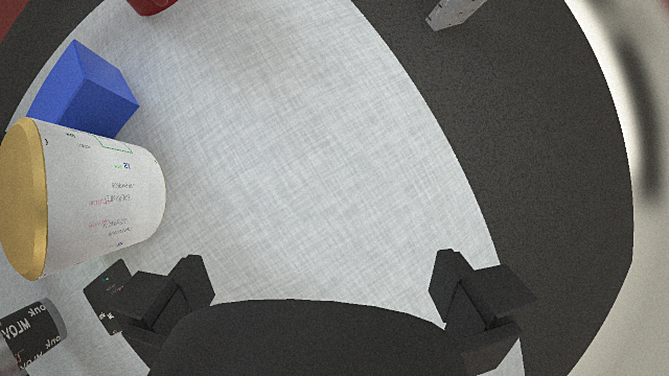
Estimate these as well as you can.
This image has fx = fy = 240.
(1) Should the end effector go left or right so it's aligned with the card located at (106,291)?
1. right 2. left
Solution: 2.
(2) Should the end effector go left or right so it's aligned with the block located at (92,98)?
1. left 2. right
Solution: 1.
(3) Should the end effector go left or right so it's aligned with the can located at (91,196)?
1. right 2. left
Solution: 2.
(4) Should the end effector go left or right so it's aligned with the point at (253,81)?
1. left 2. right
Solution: 1.
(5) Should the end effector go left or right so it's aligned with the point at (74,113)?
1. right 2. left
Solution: 2.
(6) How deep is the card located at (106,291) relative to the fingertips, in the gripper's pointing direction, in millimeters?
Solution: 18 mm.
